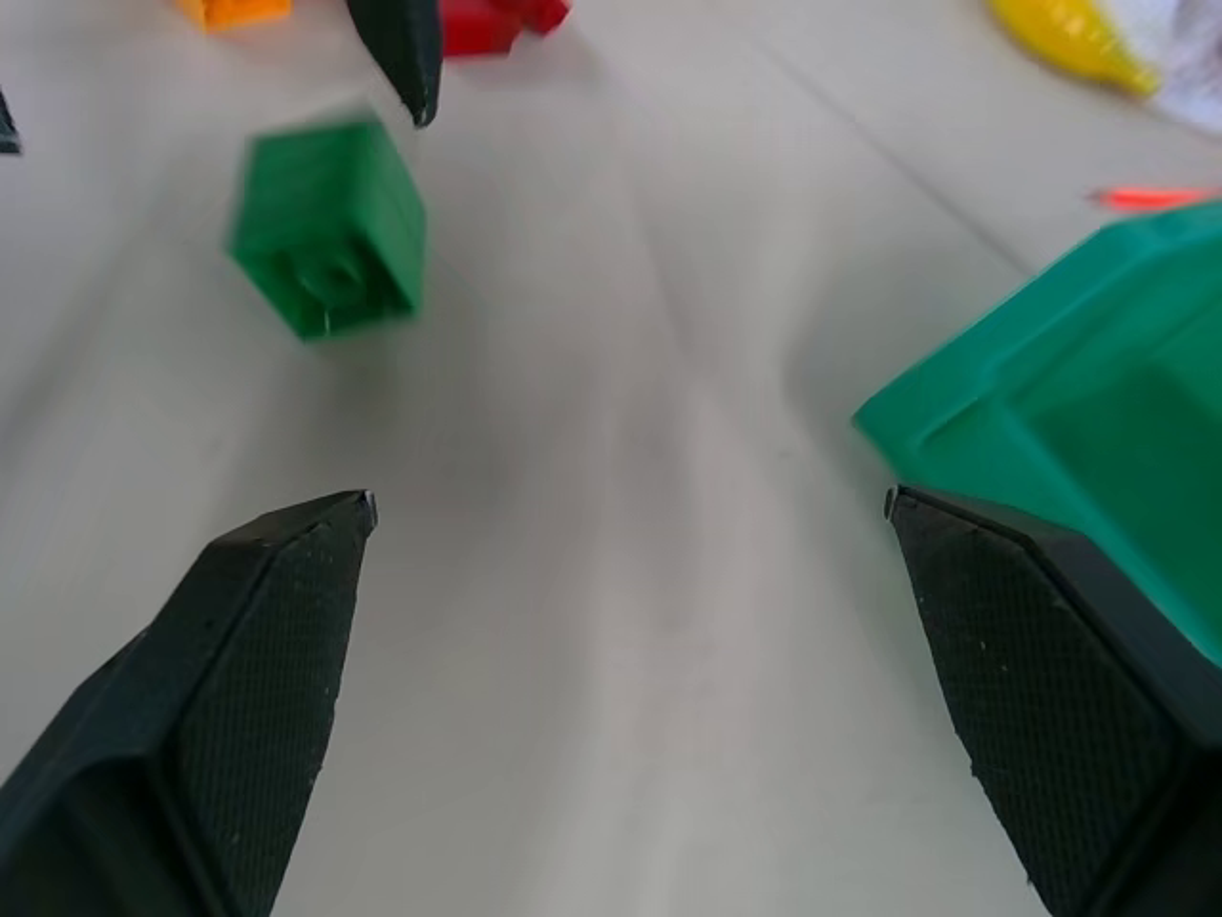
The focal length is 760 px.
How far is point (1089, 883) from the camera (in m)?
0.063
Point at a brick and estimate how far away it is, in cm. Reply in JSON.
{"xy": [327, 226], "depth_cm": 16.6}
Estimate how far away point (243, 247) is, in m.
0.165
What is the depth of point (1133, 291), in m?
0.179
